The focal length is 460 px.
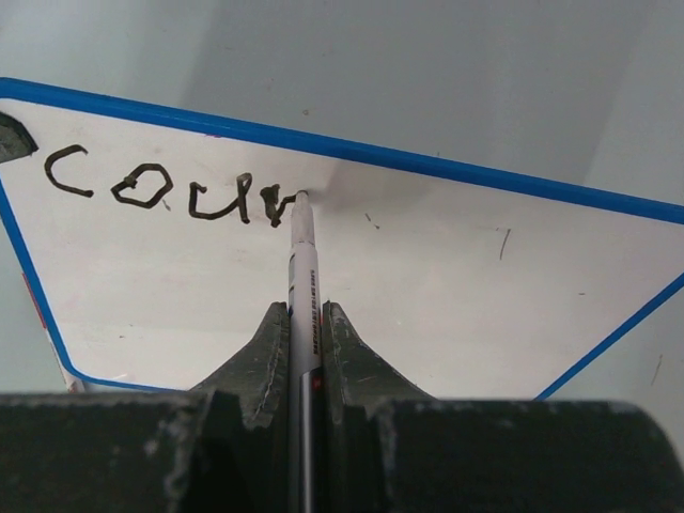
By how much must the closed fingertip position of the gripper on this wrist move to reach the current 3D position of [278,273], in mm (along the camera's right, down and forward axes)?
(-19, -10, 65)

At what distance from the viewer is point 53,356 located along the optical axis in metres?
0.308

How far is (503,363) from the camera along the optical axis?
265mm

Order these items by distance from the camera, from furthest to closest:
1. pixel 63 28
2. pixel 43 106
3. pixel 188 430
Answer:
1. pixel 63 28
2. pixel 43 106
3. pixel 188 430

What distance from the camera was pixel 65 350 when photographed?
0.863ft

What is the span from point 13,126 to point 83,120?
25mm

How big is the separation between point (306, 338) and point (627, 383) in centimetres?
35.0

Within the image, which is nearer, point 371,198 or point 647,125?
point 371,198

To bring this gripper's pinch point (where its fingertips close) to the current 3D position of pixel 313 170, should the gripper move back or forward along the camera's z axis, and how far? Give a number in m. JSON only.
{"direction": "forward", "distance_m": 0.022}

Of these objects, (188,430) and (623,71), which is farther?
(623,71)

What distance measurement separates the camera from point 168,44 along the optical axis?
0.331m

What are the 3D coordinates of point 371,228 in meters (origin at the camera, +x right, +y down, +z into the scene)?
(0.012, -0.012, 0.193)

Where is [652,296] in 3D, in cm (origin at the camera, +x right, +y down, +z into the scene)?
(14.2, 1.8, 22.0)

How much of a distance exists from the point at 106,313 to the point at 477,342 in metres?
0.200

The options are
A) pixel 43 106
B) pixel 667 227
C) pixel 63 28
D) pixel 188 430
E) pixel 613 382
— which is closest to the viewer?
pixel 188 430

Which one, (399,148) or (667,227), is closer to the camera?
(667,227)

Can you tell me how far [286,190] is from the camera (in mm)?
179

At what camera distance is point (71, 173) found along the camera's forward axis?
17.1 centimetres

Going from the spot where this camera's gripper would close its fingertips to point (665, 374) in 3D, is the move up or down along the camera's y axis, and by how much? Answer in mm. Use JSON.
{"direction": "down", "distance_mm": 75}

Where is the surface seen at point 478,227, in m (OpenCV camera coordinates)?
(0.055, -0.012, 0.191)

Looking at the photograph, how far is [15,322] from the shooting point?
30.5 cm

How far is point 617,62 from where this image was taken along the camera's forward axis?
380 mm

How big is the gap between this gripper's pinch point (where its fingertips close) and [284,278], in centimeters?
6.9

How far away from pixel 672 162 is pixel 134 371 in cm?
43.3

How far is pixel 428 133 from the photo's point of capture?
0.355 metres
